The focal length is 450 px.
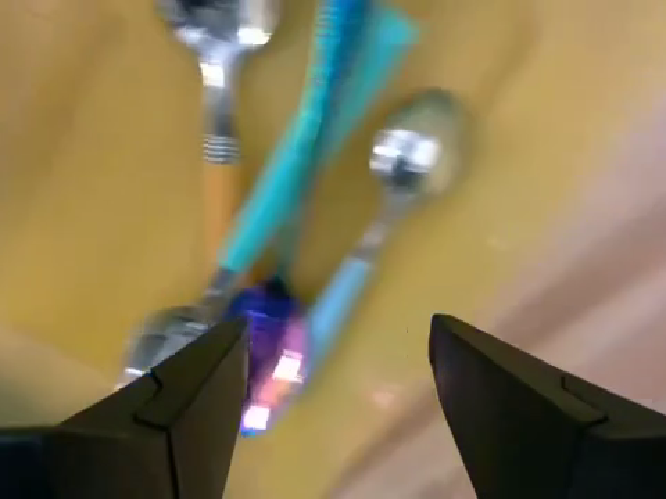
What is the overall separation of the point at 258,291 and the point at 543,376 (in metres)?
0.130

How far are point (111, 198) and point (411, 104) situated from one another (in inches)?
5.07

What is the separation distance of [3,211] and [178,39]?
4.40 inches

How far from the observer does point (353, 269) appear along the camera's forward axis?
0.196 metres

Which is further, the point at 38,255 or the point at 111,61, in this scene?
the point at 38,255

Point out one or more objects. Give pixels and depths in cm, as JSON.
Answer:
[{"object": "teal-handled utensil", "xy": [311, 125], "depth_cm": 16.0}]

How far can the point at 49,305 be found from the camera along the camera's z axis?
0.681 feet

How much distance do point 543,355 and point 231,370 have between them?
0.559 feet

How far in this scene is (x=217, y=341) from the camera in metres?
0.086

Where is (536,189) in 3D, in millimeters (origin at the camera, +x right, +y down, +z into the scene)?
(79, -24, 181)

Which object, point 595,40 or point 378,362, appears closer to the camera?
point 595,40

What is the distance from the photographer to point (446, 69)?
0.166m

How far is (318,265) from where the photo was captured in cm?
19.5

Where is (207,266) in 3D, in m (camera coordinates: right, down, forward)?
(-0.055, 0.008, 0.195)

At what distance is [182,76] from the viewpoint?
0.167 m

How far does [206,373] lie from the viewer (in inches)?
2.84

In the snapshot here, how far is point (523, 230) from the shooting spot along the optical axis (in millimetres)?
188

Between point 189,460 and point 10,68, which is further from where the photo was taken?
point 10,68
